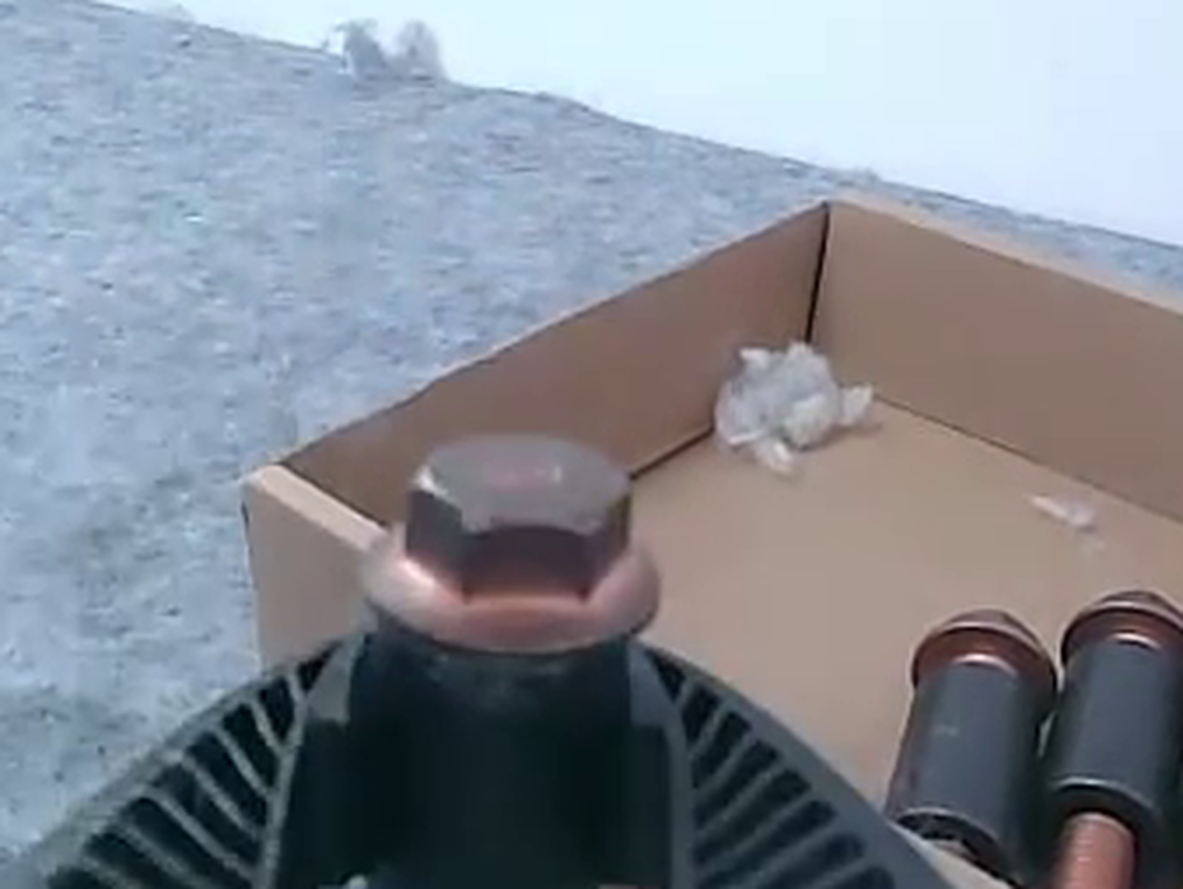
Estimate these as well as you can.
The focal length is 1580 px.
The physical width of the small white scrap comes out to 2.3 centimetres.
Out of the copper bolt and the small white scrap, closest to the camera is the copper bolt.
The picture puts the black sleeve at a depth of 11.6 centimetres.
